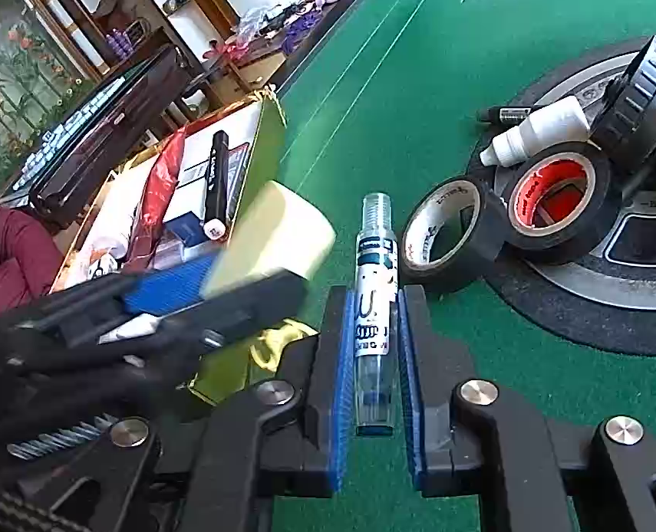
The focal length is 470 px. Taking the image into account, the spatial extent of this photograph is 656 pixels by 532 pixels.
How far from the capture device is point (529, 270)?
0.21 m

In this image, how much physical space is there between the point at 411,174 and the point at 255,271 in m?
0.17

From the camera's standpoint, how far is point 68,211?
1.42 metres

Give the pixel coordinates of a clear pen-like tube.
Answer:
[374,293]

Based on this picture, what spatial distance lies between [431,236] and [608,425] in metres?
0.19

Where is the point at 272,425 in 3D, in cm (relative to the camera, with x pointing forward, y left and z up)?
(7.9, 1.0, -2.8)

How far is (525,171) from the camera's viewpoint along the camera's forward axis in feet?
0.71

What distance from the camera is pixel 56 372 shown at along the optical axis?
129mm

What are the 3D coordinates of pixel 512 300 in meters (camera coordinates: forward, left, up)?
(0.204, -0.082, -0.017)

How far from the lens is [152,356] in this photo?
130 millimetres

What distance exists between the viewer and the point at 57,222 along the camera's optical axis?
139.8cm

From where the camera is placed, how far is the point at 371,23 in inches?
20.67

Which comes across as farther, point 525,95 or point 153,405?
point 525,95

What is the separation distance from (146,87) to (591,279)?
1733 millimetres

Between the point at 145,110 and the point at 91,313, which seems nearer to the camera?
the point at 91,313

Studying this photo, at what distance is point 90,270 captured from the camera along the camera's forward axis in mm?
375

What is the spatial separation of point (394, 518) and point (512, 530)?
140mm
